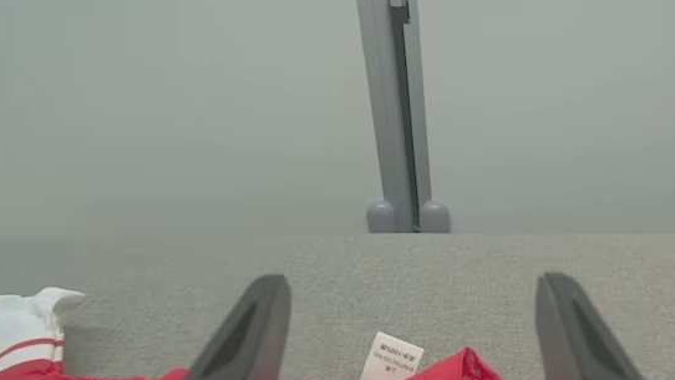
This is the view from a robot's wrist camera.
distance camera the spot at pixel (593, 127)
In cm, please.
72 cm

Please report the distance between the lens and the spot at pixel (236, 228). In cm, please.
93 cm

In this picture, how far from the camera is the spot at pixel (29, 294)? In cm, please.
48 cm

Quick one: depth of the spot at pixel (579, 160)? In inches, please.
29 in

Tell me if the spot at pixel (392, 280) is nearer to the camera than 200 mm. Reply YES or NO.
NO

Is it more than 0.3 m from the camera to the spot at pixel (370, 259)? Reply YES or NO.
YES

